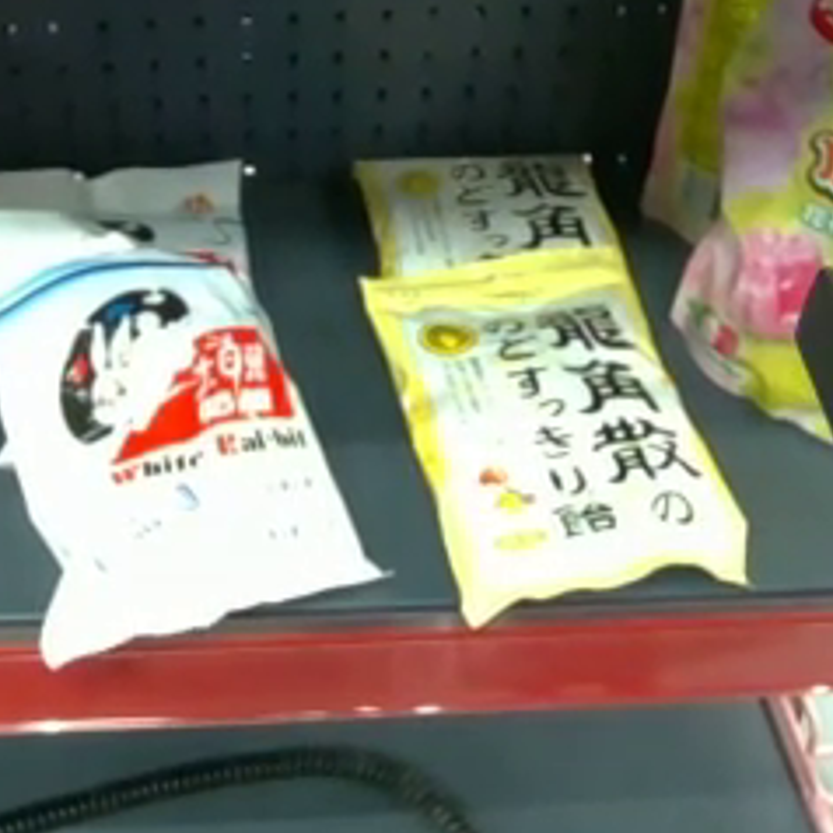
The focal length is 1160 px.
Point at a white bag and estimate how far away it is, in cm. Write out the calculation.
Location: (162, 418)
Edge pixels: (6, 441), (280, 367)
Apparent span = √((280 − 6)² + (441 − 367)²) = 284 px
Physical span ≈ 11.7 cm
Distance = focal length × physical span ÷ apparent span = 1160 × 11.7 ÷ 284 = 47.8 cm
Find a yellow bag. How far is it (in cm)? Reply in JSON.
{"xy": [544, 418], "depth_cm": 50.1}
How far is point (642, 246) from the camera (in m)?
0.613
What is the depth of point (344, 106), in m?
0.619
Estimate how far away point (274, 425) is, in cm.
47.2
